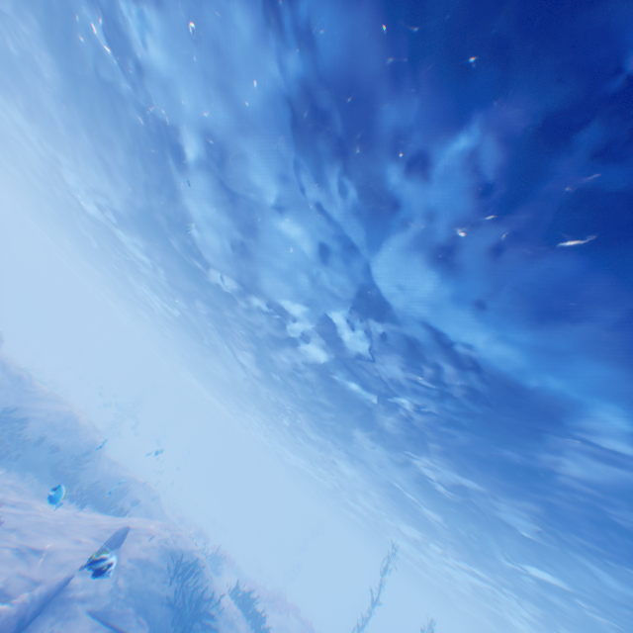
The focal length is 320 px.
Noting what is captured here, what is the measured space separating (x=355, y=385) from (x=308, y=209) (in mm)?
9282

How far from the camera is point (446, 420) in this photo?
41.5ft

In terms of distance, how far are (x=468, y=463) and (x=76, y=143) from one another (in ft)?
86.2

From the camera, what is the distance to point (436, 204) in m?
7.07

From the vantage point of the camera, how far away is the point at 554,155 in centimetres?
526

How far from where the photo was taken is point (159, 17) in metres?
8.49

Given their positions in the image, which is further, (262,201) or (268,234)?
(268,234)

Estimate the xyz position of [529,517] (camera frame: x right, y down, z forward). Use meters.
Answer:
(9.11, 8.60, 13.52)

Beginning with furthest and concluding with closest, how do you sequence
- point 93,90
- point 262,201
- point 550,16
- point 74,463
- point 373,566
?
point 373,566 > point 74,463 > point 93,90 > point 262,201 > point 550,16

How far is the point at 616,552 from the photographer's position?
37.0 feet

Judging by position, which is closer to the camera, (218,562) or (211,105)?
(211,105)

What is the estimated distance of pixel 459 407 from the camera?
11.5 m

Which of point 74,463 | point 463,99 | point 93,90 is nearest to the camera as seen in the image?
point 463,99

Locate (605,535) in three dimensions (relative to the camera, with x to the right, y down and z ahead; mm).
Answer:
(10083, 7636, 11031)

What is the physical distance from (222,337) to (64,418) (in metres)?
11.1

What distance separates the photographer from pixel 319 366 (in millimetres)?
16984

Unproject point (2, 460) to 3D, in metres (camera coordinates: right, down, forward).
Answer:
(-12.99, 5.95, 13.09)

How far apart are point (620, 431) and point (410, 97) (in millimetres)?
9339

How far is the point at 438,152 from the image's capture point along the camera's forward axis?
6348 mm

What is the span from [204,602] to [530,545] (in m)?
14.9

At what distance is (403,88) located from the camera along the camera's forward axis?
600 centimetres

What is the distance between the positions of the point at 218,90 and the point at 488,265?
862 centimetres

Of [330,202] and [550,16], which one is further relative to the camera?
[330,202]
